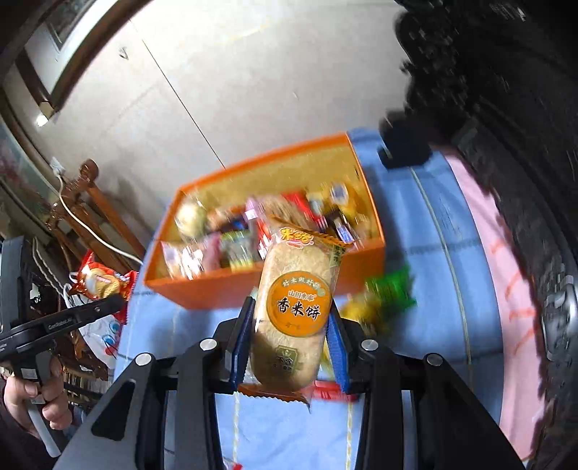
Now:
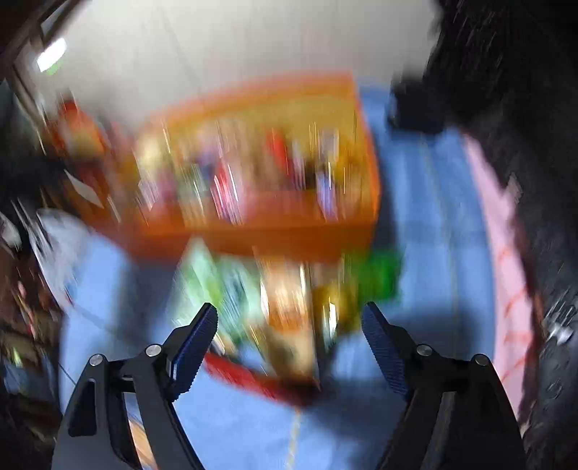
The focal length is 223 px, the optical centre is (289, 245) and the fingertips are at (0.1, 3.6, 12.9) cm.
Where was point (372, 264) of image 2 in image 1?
[387, 279]
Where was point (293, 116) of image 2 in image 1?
[305, 172]
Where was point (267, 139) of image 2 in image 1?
[287, 194]
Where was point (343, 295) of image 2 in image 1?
[369, 308]
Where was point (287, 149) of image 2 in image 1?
[305, 199]
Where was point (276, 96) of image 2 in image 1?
[288, 156]
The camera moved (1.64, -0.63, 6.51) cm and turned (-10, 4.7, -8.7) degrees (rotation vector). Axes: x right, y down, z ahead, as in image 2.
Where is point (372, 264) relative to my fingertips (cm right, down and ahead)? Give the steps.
Same point in image 1: (387, 279)
Lens distortion: too large to triangulate
Depth by eye ≈ 18.1 cm
Right of the camera ≈ 7.2 cm
Down from the camera ≈ 1.7 cm
From the fingertips = (right, down, depth) - fingertips = (7.2, 1.7, 18.1) - (0.1, 3.6, 12.9) = (7.1, -1.9, 5.2) cm
Between the fingers? no
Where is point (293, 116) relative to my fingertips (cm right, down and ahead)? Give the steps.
Same point in image 1: (305, 172)
Lens distortion: too large to triangulate
Depth by eye ≈ 28.2 cm
Right of the camera ≈ 0.6 cm
Down from the camera ≈ -18.4 cm
From the fingertips = (right, down, depth) - fingertips = (0.6, -18.4, 28.2) - (0.1, 3.6, 12.9) = (0.5, -22.0, 15.3) cm
Between the fingers? no
